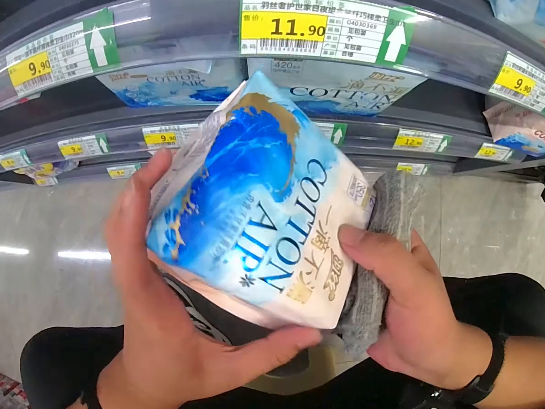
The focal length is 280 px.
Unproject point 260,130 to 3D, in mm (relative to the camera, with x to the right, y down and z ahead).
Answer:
(-6, -38, 142)

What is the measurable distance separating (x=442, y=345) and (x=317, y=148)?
0.155 meters

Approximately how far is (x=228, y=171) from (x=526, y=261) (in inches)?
50.55

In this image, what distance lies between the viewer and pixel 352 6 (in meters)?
0.116

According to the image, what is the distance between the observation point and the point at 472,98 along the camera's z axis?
13.04 inches

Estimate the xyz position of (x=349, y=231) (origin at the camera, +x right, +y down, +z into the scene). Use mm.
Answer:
(46, 16, 165)

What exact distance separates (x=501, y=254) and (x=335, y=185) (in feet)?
3.381

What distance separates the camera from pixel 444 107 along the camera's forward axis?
1.094 feet

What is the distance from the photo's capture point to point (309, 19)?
0.122 meters

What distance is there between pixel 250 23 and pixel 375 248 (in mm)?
140

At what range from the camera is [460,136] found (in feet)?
1.146

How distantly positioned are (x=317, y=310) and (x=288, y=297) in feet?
0.077

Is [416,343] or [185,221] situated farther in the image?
[416,343]

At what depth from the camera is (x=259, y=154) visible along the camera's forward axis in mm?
137

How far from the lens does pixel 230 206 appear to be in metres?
0.125

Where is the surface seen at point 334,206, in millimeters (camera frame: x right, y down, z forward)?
(37, 1, 167)

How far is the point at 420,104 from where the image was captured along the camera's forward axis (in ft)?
1.085

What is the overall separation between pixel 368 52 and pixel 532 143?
14.69 inches

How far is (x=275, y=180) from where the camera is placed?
0.141 metres
